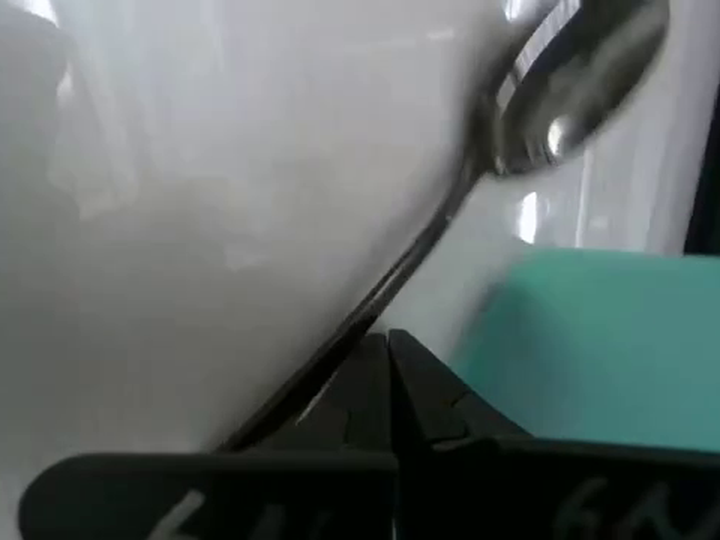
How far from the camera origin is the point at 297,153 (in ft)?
0.246

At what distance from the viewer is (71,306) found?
6.0 cm

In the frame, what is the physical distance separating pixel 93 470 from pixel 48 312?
0.111ft

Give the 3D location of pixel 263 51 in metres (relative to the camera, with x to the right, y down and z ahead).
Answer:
(-0.014, -0.031, 0.067)

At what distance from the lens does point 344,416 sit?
0.222 feet

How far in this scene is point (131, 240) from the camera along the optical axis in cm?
6.2

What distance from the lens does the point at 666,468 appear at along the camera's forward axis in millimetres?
35

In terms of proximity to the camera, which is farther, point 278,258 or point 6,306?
point 278,258

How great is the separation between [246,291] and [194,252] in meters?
0.011

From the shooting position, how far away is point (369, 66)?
8.1cm

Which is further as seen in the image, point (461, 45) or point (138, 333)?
point (461, 45)

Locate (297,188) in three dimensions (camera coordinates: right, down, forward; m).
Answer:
(-0.010, -0.013, 0.077)

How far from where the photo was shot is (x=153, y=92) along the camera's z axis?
5.9cm

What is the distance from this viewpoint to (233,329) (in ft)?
0.252

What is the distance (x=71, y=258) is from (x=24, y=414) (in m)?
0.021

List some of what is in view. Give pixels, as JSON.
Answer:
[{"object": "dark-handled metal spoon", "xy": [545, 104]}]

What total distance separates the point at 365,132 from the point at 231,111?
0.025 meters
